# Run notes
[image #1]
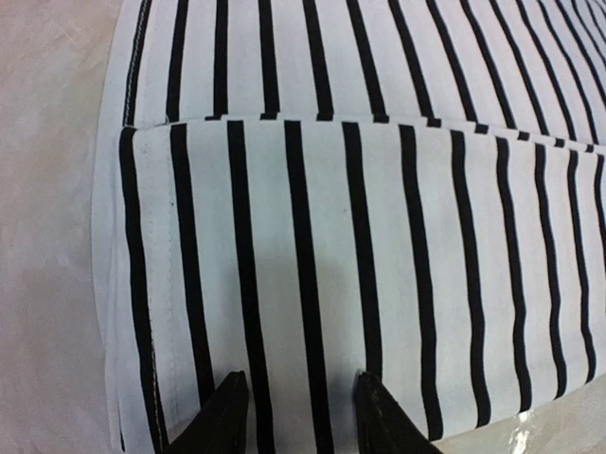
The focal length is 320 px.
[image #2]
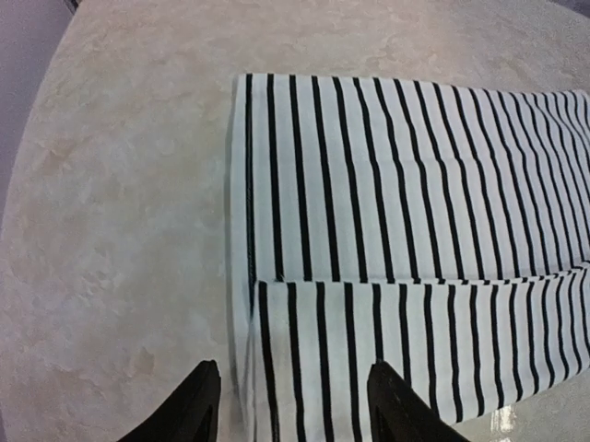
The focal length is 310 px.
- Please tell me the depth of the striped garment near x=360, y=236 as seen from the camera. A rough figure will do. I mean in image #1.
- 10 centimetres
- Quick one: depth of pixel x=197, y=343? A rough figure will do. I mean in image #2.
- 19 centimetres
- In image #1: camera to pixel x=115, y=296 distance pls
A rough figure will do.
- 10 centimetres
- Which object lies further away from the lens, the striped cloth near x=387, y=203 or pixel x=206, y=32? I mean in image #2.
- pixel x=206, y=32
